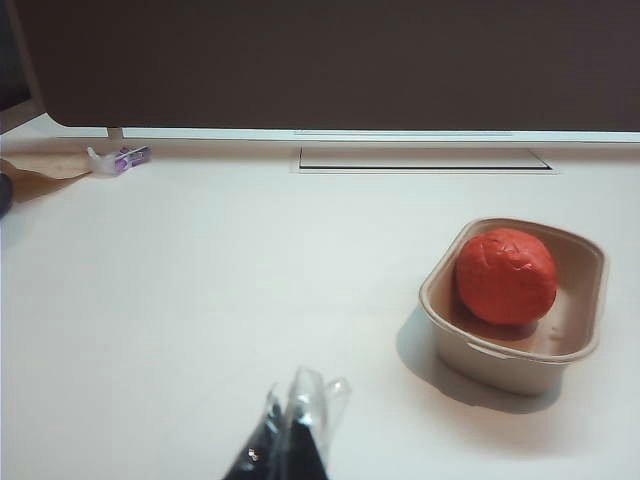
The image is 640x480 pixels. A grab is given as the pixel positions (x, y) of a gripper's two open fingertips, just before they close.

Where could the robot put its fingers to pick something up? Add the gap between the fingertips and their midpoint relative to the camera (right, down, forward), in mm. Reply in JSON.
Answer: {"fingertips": [[561, 312], [609, 330]], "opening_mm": 33, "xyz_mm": [193, 60, 344]}

